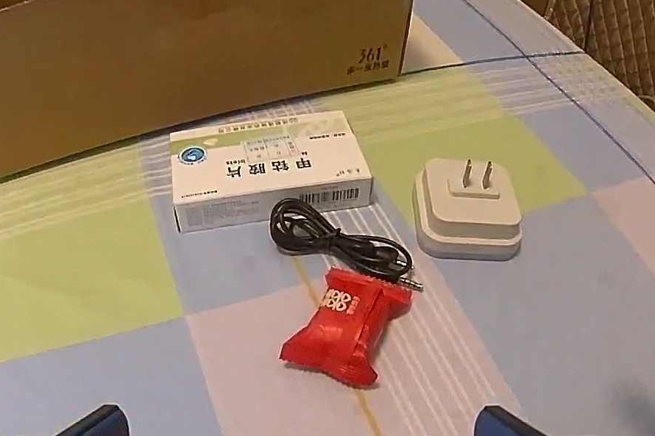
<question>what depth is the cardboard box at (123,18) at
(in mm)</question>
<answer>Around 297 millimeters.</answer>
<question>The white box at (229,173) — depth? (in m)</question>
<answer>0.327 meters.</answer>
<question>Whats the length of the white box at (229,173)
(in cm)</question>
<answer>Estimated 11.9 centimeters.</answer>
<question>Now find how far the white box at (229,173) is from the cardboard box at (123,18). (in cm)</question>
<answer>That's roughly 12.0 centimeters.</answer>
